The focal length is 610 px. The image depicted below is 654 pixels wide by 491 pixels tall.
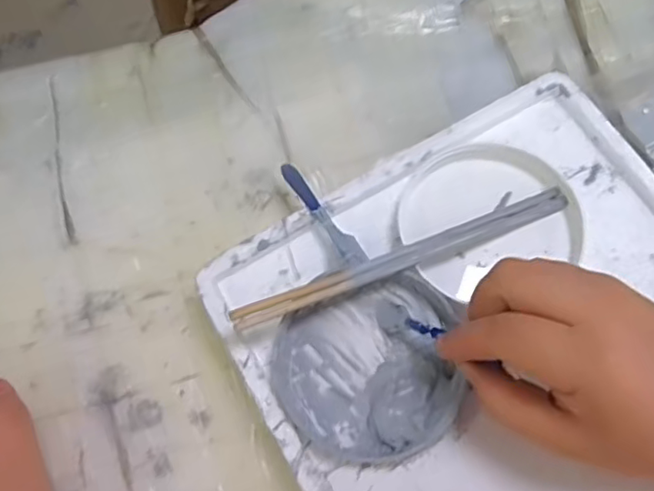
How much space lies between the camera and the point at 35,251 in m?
0.379

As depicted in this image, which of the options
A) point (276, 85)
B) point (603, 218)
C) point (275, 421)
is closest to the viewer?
point (275, 421)

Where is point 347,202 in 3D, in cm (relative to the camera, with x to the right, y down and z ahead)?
(1.2, -2.5, 35.5)

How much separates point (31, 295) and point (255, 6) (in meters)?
0.247

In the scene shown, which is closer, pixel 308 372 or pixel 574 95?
pixel 308 372

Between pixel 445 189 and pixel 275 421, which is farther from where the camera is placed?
pixel 445 189

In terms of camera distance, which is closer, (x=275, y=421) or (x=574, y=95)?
(x=275, y=421)

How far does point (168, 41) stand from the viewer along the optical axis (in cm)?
44.4

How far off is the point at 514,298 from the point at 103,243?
0.255m

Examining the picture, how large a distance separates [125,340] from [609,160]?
305 mm

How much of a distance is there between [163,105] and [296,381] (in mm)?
215

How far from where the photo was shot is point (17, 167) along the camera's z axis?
0.404 meters

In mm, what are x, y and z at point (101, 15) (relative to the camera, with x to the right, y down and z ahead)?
(-493, -503, 1345)

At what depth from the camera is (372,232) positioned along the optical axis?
1.168 ft

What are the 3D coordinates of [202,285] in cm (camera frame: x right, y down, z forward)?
(-6.8, 2.2, 33.8)

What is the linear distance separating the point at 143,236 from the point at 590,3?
34.0cm

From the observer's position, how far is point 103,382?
0.356 metres

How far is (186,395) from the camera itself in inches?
13.91

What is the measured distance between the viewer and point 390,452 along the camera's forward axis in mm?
306

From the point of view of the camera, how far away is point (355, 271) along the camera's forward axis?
32.4 centimetres

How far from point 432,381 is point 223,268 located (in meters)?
0.128

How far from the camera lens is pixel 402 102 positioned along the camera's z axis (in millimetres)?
406

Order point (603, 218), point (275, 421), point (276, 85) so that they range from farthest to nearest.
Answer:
point (276, 85)
point (603, 218)
point (275, 421)
